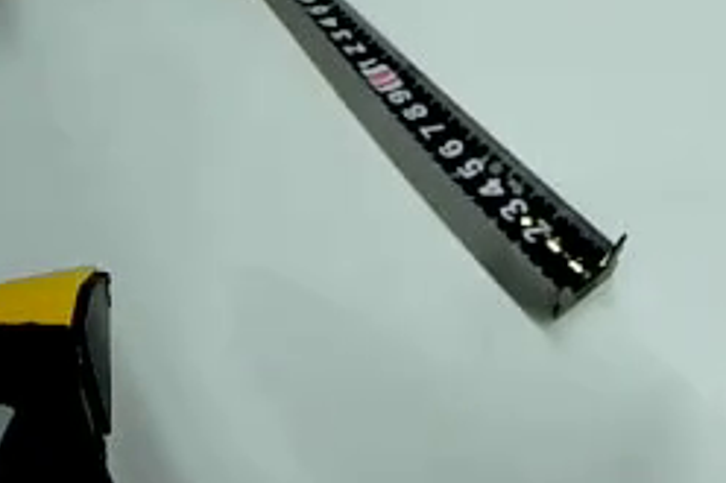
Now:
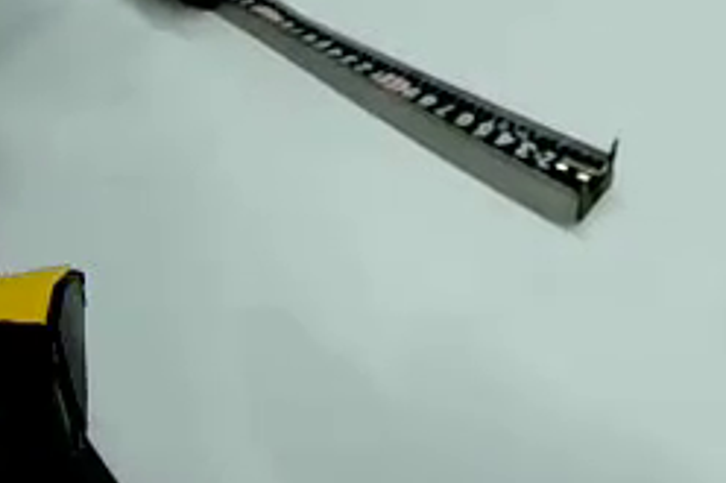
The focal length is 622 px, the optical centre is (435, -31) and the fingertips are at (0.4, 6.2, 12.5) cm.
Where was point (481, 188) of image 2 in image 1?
[455, 241]
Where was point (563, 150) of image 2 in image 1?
[559, 223]
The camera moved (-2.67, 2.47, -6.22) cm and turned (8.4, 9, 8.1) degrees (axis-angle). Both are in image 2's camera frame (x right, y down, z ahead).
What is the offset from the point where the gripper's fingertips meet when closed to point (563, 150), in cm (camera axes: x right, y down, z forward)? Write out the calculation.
In image 1: (559, 223)
Lens distortion: noticeable, but triangulation still works here
With the camera's turn undone = (559, 223) rotated by (-8.4, -9, -8.1) degrees = (508, 314)
Parallax in y = 314 - 150 = 164 px
Pixels from centre = 314 - (-31) = 345 px
Depth = (focal length * move down - pixels from centre * move ahead) / parallax = (622 * 2.47 - 345 * (-6.22)) / 164 = (1536.34 - (-2145.9)) / 164 = 3682.24 / 164 = 22.5 cm
Right of the camera: about 4.8 cm
Down from the camera: about 6.9 cm
Offset = (right, down, depth) - fingertips = (4.8, 6.9, 22.5) - (0.4, 6.2, 12.5) = (4.4, 0.7, 10.0) cm
Would the fingertips close on that exact spot? no
